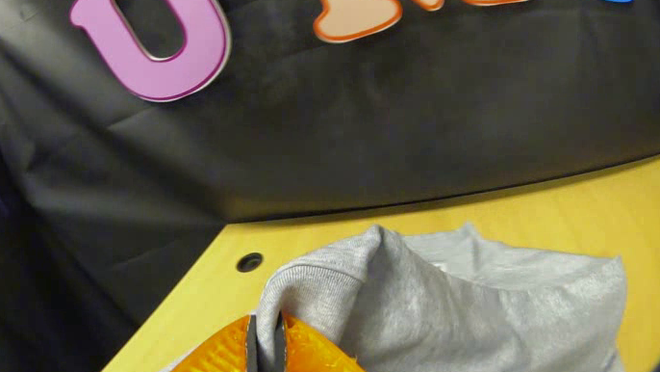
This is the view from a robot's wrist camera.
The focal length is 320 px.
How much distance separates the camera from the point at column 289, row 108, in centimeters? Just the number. 44.5
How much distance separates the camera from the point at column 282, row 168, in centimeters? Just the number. 50.0
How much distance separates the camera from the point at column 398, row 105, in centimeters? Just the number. 42.8
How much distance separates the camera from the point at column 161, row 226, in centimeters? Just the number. 55.8
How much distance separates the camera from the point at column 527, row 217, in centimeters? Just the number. 40.3
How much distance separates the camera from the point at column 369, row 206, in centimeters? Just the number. 53.3
